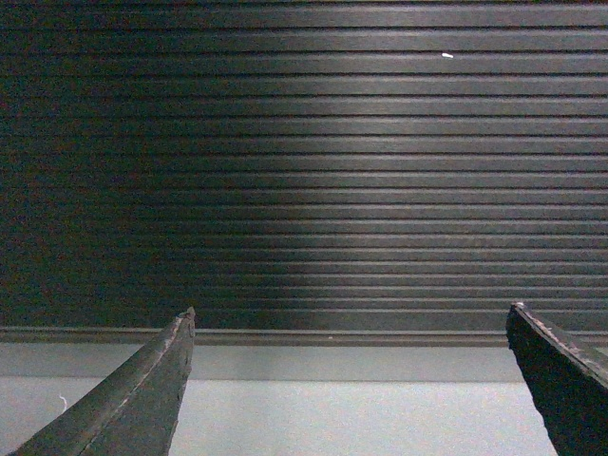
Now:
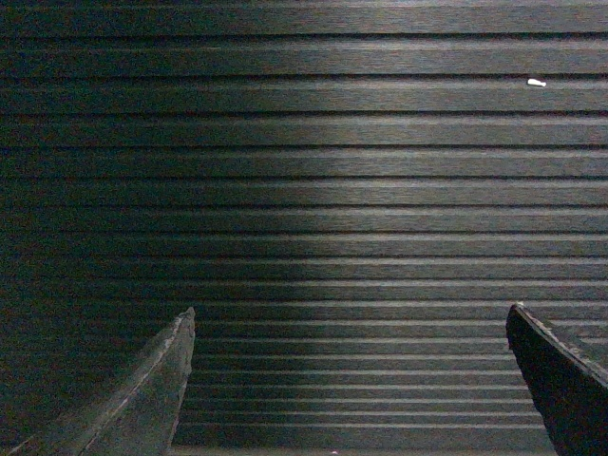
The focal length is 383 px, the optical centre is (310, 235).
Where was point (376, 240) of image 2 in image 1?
[361, 173]
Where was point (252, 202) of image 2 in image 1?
[283, 147]
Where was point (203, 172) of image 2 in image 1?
[255, 128]
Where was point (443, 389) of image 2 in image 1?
[410, 286]
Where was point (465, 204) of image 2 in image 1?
[415, 148]
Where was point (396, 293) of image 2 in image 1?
[375, 210]
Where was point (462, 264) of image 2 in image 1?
[416, 189]
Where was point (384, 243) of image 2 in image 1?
[365, 175]
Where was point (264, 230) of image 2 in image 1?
[290, 166]
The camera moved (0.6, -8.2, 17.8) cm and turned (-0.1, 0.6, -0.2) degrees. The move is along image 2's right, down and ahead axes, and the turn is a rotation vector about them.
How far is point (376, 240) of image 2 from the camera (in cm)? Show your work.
Match in image 1: (361, 173)
Lens distortion: small
Corrected for the turn = (361, 173) rotated by (0.1, -0.6, 0.2) degrees = (357, 173)
Shift in y = 173 − 240 = -67 px
Pixels from centre = 173 − 235 = -62 px
Depth = (focal length × move down − pixels from centre × move ahead) / shift = (383 × (-8.2) − (-62) × 17.8) / (-67) = (-3140.6 − (-1103.6)) / (-67) = -2037 / (-67) = 30.4 cm
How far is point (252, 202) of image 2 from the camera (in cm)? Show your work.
Match in image 1: (283, 147)
Lens distortion: small
Corrected for the turn = (283, 147) rotated by (0.1, -0.6, 0.2) degrees = (279, 146)
Shift in y = 146 − 202 = -56 px
Pixels from centre = 146 − 235 = -89 px
Depth = (focal length × move down − pixels from centre × move ahead) / shift = (383 × (-8.2) − (-89) × 17.8) / (-56) = (-3140.6 − (-1584.2)) / (-56) = -1556.4 / (-56) = 27.8 cm
